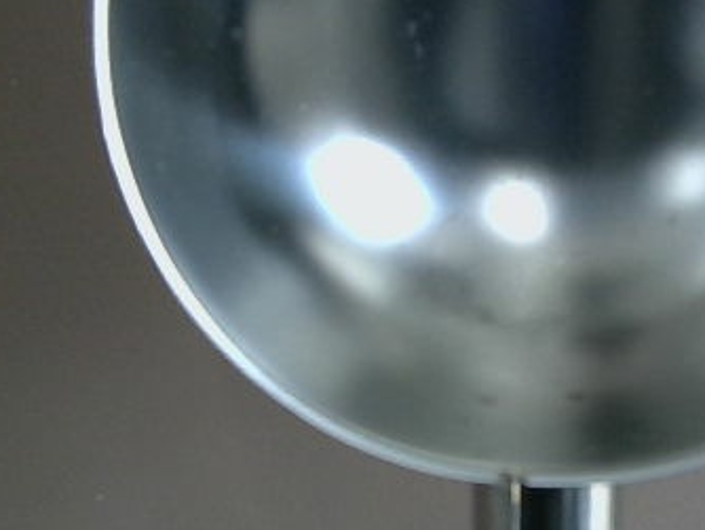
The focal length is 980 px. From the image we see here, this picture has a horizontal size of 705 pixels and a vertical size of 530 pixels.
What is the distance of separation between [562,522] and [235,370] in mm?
132

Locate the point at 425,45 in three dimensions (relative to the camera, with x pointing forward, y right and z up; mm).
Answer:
(126, 9, 29)

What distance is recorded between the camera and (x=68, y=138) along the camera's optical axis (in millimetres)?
206

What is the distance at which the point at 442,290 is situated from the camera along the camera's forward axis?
0.410ft

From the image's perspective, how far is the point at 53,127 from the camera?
0.675 ft

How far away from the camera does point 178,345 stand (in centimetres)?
22.3

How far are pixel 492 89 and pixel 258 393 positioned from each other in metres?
0.120

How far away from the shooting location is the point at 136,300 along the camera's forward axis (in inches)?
8.64

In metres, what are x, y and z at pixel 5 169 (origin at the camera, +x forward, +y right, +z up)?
(0.210, -0.071, 0.020)

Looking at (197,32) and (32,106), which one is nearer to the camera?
(197,32)

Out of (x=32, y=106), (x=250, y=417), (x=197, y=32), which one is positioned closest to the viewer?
(x=197, y=32)

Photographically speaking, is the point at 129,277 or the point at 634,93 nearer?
the point at 634,93

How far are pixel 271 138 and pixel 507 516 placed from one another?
0.055 metres

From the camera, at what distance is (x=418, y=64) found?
12.6 centimetres

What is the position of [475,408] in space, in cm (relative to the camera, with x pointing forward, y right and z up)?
(11.4, 1.5, -1.7)

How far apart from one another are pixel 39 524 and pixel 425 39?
171 millimetres

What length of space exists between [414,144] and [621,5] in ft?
0.108

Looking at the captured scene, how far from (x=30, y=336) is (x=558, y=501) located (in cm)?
15.4

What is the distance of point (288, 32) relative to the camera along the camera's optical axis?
0.408 feet

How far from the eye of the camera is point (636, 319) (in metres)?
0.123

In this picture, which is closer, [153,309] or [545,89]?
[545,89]

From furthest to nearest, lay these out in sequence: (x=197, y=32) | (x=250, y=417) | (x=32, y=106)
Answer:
(x=250, y=417), (x=32, y=106), (x=197, y=32)

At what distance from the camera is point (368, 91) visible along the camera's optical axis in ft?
0.414
